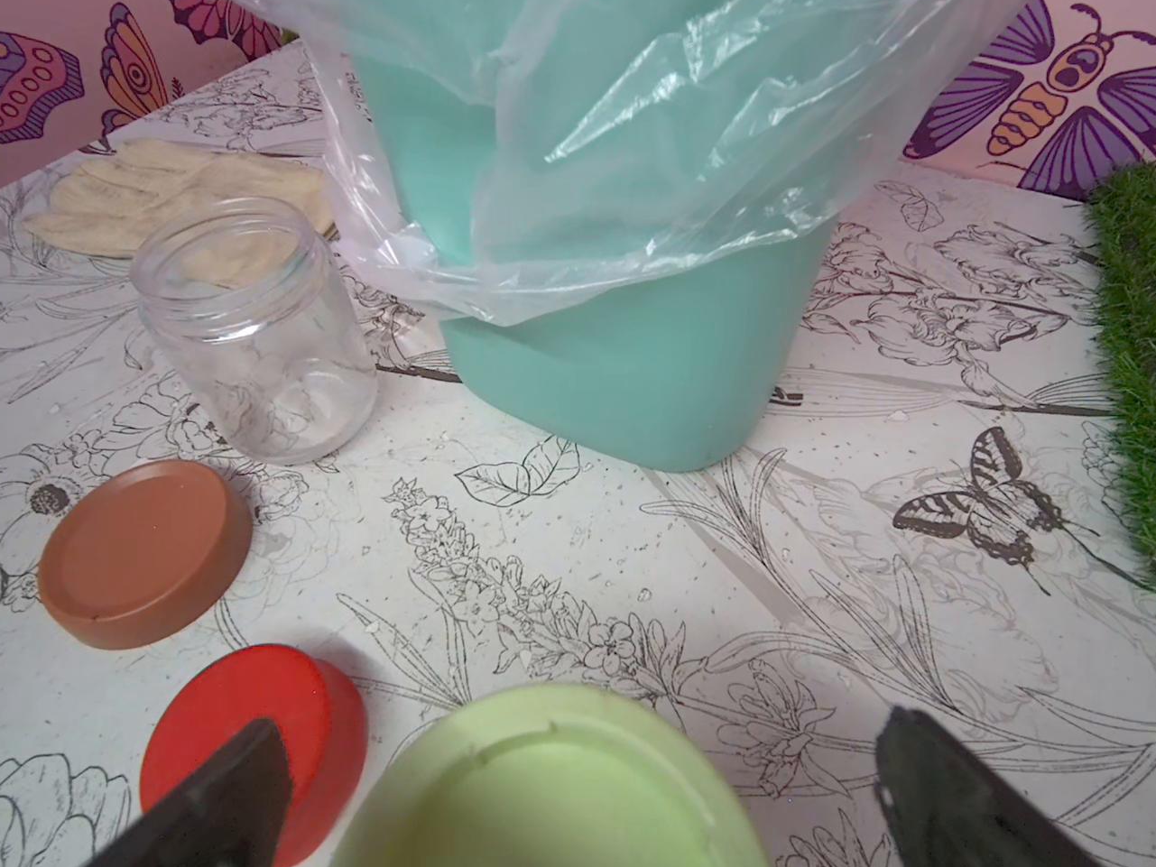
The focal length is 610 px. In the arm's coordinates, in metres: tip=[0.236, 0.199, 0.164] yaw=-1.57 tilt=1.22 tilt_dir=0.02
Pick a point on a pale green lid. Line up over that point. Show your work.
Pale green lid: at (554, 831)
Where the gripper would land: (593, 796)
Gap right in the picture ≈ -0.007 m
Gap up in the picture ≈ -0.005 m
Picture right, in the arm's axes = (cos(yaw), sin(yaw)) = (cos(-1.57), sin(-1.57)) = (0.001, -1.000)
Picture up, in the arm's axes = (-sin(yaw), cos(yaw)) = (1.000, 0.001)
Move = gap right × picture right + gap up × picture up = -0.007 × (0.001, -1.000) + (-0.005) × (1.000, 0.001) = (-0.005, 0.007) m
Goal = tip + move = (0.236, 0.199) + (-0.005, 0.007) = (0.231, 0.206) m
Length of the move = √((-0.005)² + 0.007²) = 0.009 m
Lined up already (within 0.02 m)? 0.009 < 0.02, so yes
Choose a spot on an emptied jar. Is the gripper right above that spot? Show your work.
Emptied jar: at (247, 308)
Where the gripper would land: (593, 796)
Gap right in the picture ≈ -0.145 m
Gap up in the picture ≈ 0.172 m
Picture right, in the arm's axes = (cos(yaw), sin(yaw)) = (cos(-1.57), sin(-1.57)) = (0.001, -1.000)
Picture up, in the arm's axes = (-sin(yaw), cos(yaw)) = (1.000, 0.001)
Move = gap right × picture right + gap up × picture up = -0.145 × (0.001, -1.000) + 0.172 × (1.000, 0.001) = (0.172, 0.145) m
Goal = tip + move = (0.236, 0.199) + (0.172, 0.145) = (0.408, 0.344) m
Length of the move = √(0.172² + 0.145²) = 0.225 m
Lined up (within 0.02 m)? 0.225 ≥ 0.02, so no
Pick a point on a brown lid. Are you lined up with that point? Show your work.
Brown lid: at (144, 553)
Where the gripper would land: (593, 796)
Gap right in the picture ≈ -0.206 m
Gap up in the picture ≈ 0.113 m
Picture right, in the arm's axes = (cos(yaw), sin(yaw)) = (cos(-1.57), sin(-1.57)) = (0.001, -1.000)
Picture up, in the arm's axes = (-sin(yaw), cos(yaw)) = (1.000, 0.001)
Move = gap right × picture right + gap up × picture up = -0.206 × (0.001, -1.000) + 0.113 × (1.000, 0.001) = (0.113, 0.206) m
Goal = tip + move = (0.236, 0.199) + (0.113, 0.206) = (0.349, 0.405) m
Length of the move = √(0.113² + 0.206²) = 0.235 m
Lined up (within 0.02 m)? 0.235 ≥ 0.02, so no
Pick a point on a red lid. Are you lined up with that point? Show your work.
Red lid: at (265, 680)
Where the gripper would land: (593, 796)
Gap right in the picture ≈ -0.126 m
Gap up in the picture ≈ 0.057 m
Picture right, in the arm's axes = (cos(yaw), sin(yaw)) = (cos(-1.57), sin(-1.57)) = (0.001, -1.000)
Picture up, in the arm's axes = (-sin(yaw), cos(yaw)) = (1.000, 0.001)
Move = gap right × picture right + gap up × picture up = -0.126 × (0.001, -1.000) + 0.057 × (1.000, 0.001) = (0.057, 0.126) m
Goal = tip + move = (0.236, 0.199) + (0.057, 0.126) = (0.293, 0.325) m
Length of the move = √(0.057² + 0.126²) = 0.138 m
Lined up (within 0.02 m)? 0.138 ≥ 0.02, so no
